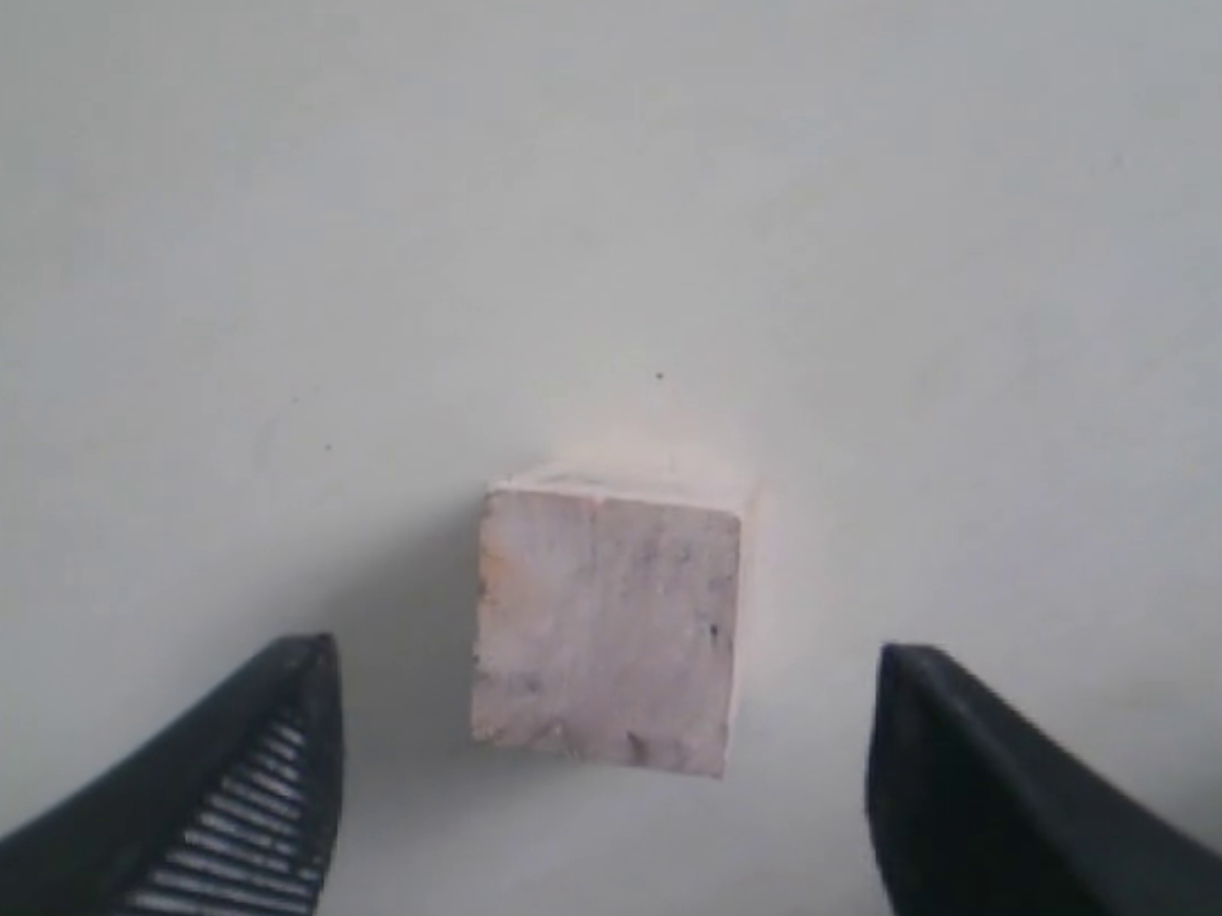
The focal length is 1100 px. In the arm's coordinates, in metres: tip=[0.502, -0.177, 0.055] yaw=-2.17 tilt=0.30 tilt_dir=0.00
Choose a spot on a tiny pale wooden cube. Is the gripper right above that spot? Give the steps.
Tiny pale wooden cube: pixel (611, 624)
Going straight down, the gripper lands at: (660, 628)
Error right in the picture ≈ -0.006 m
Error up in the picture ≈ 0.000 m
Picture right, in the arm's axes = (cos(yaw), sin(yaw)) = (cos(-2.17), sin(-2.17)) = (-0.564, -0.826)
Picture up, in the arm's axes = (-sin(yaw), cos(yaw)) = (0.826, -0.564)
Move = error right · picture right + error up · picture up = -0.006 · (-0.564, -0.826) + 0.000 · (0.826, -0.564) = (0.003, 0.005) m
Goal = tip + move = (0.502, -0.177) + (0.003, 0.005) = (0.505, -0.172) m
Distance to move = √(0.003² + 0.005²) = 0.006 m
Lined up (within 0.02 m)? 0.006 < 0.02, so yes
